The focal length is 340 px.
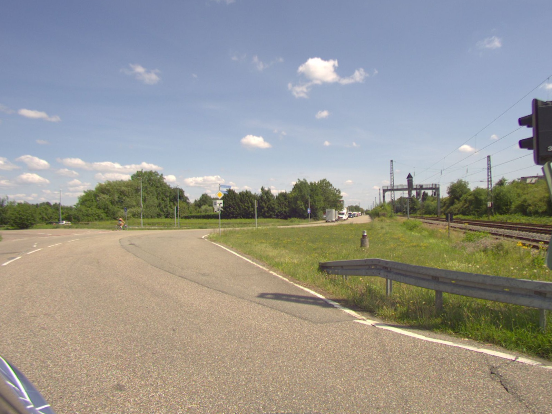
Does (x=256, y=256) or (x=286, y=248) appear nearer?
(x=256, y=256)

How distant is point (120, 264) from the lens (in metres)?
11.3

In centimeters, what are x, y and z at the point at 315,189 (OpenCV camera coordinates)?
(896, -377, 7802)

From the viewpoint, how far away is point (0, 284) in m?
8.15

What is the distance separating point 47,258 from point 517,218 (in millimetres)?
56742

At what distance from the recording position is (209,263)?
11.0m

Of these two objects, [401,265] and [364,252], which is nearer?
[401,265]

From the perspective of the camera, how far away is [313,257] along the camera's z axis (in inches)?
478

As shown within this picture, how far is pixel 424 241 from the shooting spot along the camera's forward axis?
69.5ft

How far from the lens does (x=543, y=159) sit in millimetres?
4023

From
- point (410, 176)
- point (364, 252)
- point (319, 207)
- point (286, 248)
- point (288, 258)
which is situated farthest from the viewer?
point (319, 207)

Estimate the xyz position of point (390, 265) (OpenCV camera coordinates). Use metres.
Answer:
(3.26, 1.62, 9.69)

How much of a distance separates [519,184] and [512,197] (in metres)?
9.12

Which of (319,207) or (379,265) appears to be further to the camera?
(319,207)

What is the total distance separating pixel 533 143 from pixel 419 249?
39.0 ft

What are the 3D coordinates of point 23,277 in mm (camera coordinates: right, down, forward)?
(-6593, 1797, 9246)

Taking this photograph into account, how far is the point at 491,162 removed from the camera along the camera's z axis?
185 ft

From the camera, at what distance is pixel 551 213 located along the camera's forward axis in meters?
44.0

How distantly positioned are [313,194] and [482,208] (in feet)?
122

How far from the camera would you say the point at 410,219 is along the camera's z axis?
43051mm

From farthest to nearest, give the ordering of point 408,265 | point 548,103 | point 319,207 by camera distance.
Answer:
point 319,207
point 408,265
point 548,103

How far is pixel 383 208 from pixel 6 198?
6724 centimetres

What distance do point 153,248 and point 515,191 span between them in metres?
67.0
